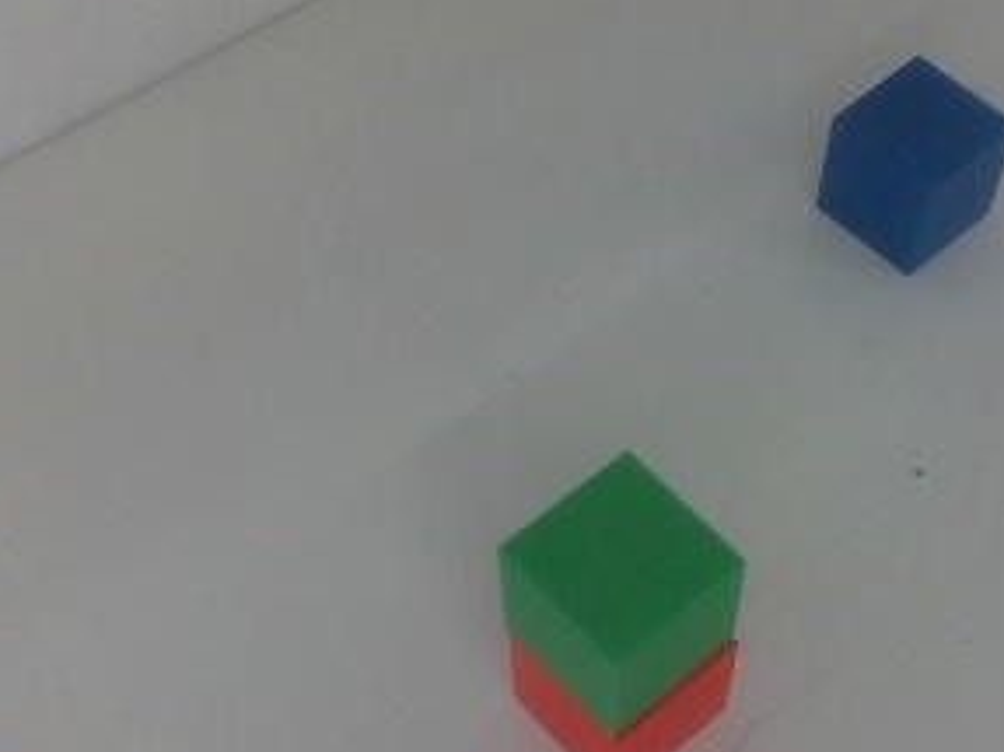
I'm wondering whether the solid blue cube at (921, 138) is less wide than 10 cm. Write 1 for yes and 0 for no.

1

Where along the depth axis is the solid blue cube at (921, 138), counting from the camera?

60.8 cm

